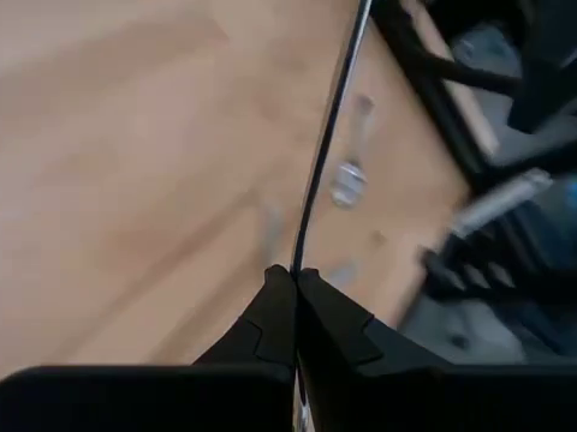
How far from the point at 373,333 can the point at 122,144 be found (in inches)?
11.76

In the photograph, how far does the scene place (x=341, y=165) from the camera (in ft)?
1.574

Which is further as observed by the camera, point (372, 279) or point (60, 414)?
point (372, 279)

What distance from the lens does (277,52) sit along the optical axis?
453mm

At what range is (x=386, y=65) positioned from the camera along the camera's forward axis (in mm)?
595

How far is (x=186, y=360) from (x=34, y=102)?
23.2 centimetres

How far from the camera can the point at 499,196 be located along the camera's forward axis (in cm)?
60.2

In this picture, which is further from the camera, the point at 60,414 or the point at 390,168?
the point at 390,168

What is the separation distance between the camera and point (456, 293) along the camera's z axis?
786 mm

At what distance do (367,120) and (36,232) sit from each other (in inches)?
16.39

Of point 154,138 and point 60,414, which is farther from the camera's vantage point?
point 154,138

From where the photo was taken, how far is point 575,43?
0.135 meters

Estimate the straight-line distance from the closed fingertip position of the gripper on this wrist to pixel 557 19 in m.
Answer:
0.128

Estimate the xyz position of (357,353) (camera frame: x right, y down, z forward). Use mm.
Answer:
(11, 22, 62)

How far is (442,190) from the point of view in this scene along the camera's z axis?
0.617m

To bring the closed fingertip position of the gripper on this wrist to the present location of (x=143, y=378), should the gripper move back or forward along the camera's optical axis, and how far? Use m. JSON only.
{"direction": "back", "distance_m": 0.076}

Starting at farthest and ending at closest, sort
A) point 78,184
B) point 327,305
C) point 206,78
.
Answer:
point 206,78, point 78,184, point 327,305

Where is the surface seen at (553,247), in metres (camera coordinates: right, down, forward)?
(0.480, 0.058, 0.746)

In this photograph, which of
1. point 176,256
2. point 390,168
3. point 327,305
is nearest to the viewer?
point 327,305

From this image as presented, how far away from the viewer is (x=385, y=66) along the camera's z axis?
1.947 ft

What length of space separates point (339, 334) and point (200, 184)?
30.1 centimetres

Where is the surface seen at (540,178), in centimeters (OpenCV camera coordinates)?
(36.2, -5.5, 59.2)

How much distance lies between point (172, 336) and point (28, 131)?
19.0cm

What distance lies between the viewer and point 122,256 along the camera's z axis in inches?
11.57

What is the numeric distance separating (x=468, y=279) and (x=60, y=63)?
730 millimetres

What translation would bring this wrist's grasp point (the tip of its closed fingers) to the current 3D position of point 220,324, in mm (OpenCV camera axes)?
(-60, 74, 224)

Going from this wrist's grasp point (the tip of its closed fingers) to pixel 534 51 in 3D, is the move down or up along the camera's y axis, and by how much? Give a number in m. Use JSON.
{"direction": "up", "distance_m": 0.077}
